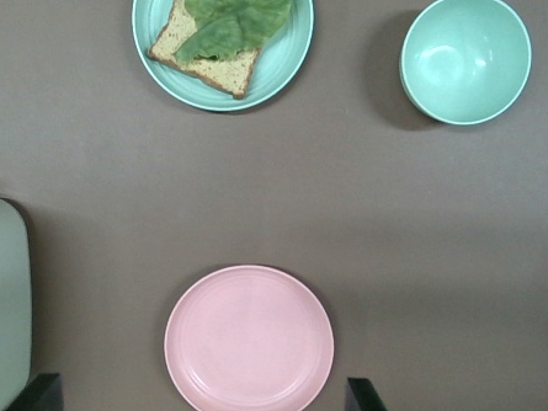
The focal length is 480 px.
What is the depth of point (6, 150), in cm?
56.0
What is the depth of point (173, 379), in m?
0.564
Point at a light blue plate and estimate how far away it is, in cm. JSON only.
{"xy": [285, 52], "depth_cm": 53.7}
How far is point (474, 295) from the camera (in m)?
0.574
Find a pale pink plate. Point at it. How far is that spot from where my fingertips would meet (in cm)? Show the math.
Where the fingertips would meet: pixel (205, 403), depth ≈ 16.4 cm
Pale pink plate: pixel (249, 334), depth ≈ 57.8 cm
Forward = object depth − fingertip depth = 57.8 − 16.4 = 41.4 cm
Right of the fingertips ≈ 2.7 cm
Down from the fingertips ≈ 7.2 cm
Total distance = √(forward² + right² + down²) = √(41.4² + 2.7² + 7.2²) = 42.1 cm
